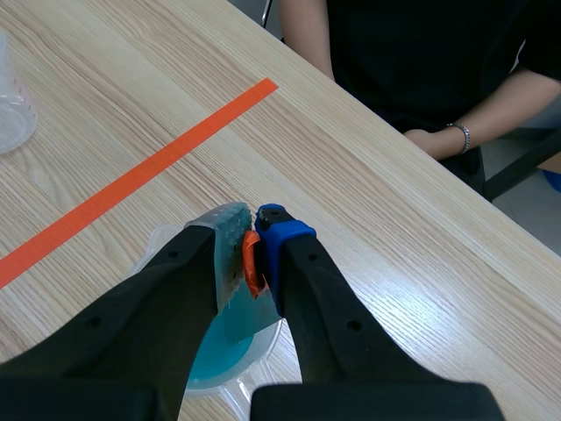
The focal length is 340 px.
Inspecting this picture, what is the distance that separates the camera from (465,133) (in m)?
0.557

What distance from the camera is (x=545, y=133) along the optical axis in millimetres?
1480

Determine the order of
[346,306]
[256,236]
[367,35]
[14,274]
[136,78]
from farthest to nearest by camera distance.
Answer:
[367,35] → [136,78] → [14,274] → [256,236] → [346,306]

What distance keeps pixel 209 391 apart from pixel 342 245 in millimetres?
186

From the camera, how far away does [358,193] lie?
36.1 cm

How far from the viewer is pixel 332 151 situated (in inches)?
14.90

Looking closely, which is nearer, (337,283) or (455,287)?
(337,283)

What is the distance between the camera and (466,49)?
50.4 centimetres

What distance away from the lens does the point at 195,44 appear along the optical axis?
0.405 meters

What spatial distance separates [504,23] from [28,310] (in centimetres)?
64.1

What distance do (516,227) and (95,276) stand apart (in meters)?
0.431

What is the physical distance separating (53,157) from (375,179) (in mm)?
316

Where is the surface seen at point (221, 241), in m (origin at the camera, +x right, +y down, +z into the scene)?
(-0.020, 0.010, 0.106)

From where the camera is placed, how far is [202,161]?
33.9 cm

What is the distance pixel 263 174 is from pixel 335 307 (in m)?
0.284

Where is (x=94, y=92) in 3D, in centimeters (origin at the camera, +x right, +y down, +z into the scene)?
(-19.6, -11.9, 34.8)

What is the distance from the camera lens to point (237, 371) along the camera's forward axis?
222 millimetres

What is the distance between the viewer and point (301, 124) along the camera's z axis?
38.5 cm

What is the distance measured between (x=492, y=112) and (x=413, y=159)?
0.876 feet

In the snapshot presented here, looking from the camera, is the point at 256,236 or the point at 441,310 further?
the point at 441,310

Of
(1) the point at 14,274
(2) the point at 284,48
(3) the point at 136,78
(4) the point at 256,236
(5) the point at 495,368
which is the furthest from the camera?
(2) the point at 284,48

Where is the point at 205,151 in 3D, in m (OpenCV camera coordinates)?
(-0.080, -0.058, 0.345)

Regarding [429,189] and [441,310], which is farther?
[429,189]
